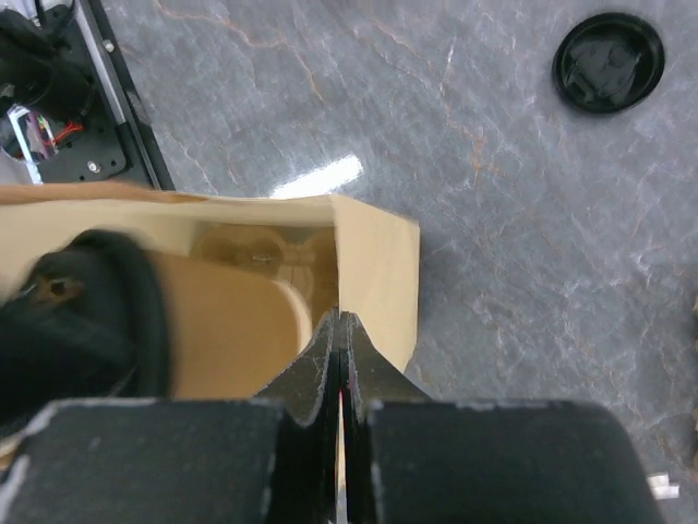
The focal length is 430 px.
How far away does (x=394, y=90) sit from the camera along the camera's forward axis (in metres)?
0.43

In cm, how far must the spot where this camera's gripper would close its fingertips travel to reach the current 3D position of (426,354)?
30.0

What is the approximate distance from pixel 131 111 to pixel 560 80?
1.448 feet

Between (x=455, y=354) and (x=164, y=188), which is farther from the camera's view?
(x=164, y=188)

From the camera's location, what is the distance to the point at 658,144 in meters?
0.40

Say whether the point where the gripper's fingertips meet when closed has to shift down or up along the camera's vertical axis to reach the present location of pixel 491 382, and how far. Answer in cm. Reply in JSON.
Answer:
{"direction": "down", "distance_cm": 9.8}

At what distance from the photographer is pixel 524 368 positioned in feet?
1.37

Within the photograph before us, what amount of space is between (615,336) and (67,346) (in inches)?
17.64

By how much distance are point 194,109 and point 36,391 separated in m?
0.41

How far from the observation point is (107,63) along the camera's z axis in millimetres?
465

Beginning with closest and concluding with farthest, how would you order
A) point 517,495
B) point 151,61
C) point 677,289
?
1. point 517,495
2. point 677,289
3. point 151,61

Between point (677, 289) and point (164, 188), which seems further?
point (164, 188)

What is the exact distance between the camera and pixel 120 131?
0.46 m

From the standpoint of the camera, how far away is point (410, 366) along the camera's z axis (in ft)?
1.41

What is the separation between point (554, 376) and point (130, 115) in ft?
1.71

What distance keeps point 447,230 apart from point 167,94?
1.097 feet

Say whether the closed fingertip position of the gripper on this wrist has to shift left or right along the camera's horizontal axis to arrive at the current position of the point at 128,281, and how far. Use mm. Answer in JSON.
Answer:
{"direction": "left", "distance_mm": 70}

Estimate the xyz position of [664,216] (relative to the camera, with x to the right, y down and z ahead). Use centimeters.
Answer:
(30.3, -4.4, 40.2)

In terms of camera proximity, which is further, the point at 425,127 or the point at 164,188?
the point at 164,188

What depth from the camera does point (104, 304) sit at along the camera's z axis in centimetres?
13.3

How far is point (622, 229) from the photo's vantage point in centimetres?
40.6

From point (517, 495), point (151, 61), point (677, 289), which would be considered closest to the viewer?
point (517, 495)

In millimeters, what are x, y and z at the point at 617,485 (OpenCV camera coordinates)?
(19, 16, 30)

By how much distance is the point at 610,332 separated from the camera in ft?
1.34

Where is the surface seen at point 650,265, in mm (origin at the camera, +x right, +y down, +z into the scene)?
(290, 3, 403)

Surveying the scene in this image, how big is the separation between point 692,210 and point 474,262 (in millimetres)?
207

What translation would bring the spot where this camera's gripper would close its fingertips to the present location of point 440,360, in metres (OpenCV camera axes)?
(0.095, 0.077, 0.278)
